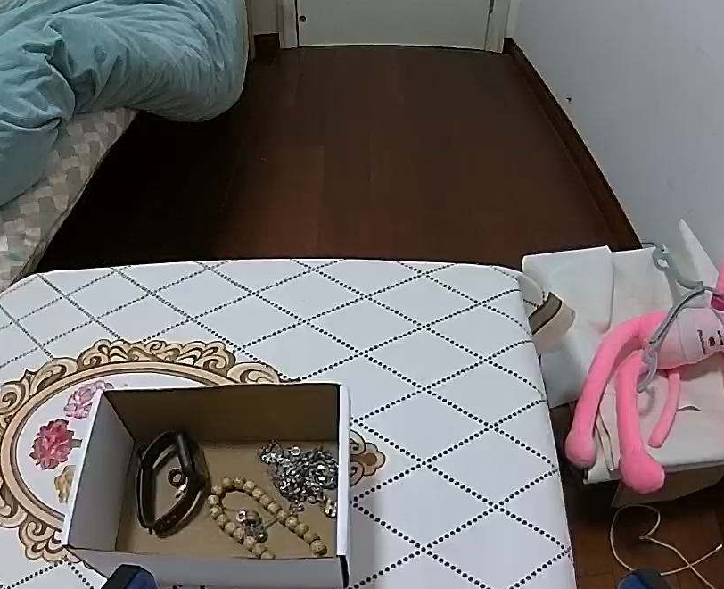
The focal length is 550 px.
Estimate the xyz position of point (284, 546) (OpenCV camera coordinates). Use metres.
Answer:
(-0.055, 0.172, 0.350)

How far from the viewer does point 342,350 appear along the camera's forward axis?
47.7 centimetres

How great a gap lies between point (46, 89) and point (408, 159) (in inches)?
41.48

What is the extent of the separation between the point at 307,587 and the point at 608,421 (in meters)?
0.533

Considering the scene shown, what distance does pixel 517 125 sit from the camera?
1732 millimetres

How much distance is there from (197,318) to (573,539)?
67.1 centimetres

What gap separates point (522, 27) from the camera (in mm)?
1987

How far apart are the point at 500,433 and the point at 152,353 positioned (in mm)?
313

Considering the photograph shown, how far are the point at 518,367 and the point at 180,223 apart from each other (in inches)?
42.73

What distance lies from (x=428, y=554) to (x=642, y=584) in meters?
0.290

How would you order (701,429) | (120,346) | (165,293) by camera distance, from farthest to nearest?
(701,429) → (165,293) → (120,346)

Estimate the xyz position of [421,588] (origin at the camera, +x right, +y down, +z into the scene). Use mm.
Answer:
(39, 195, 329)

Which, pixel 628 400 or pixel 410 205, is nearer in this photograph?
pixel 628 400

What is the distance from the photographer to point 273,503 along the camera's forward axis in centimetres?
36.6

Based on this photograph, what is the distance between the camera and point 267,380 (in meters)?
0.454

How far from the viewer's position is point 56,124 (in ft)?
2.287

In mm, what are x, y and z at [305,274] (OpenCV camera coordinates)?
(-56, -20, 543)

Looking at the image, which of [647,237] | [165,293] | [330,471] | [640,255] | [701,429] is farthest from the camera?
[647,237]

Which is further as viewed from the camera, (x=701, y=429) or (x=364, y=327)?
(x=701, y=429)

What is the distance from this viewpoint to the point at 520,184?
4.828ft

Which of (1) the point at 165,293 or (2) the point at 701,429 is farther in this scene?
(2) the point at 701,429

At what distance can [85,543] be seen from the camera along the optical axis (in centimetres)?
30.3

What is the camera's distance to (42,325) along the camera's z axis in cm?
50.8
